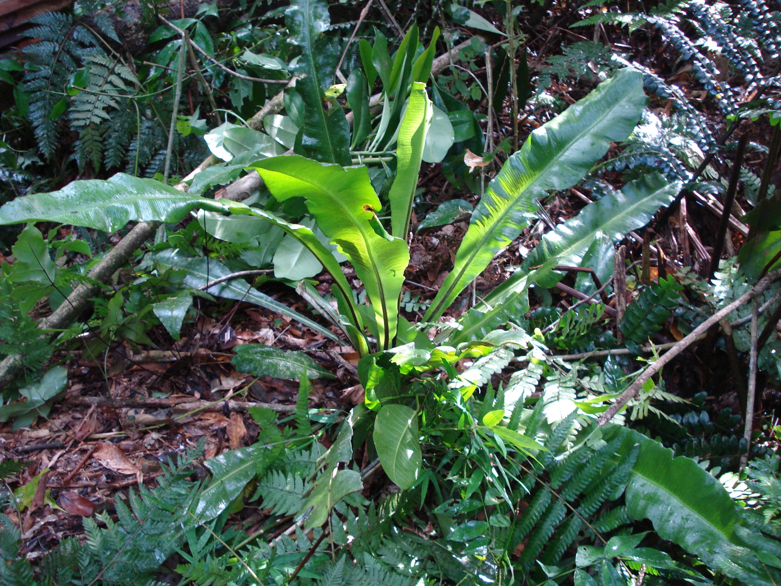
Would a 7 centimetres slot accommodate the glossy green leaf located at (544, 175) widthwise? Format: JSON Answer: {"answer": false}
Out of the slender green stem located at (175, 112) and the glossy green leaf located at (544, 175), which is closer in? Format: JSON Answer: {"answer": "glossy green leaf"}
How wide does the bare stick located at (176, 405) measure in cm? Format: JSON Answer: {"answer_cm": 1.2}
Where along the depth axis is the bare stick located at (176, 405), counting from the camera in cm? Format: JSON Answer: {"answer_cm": 104.1}
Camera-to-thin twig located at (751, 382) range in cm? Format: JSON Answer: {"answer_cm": 87.1}
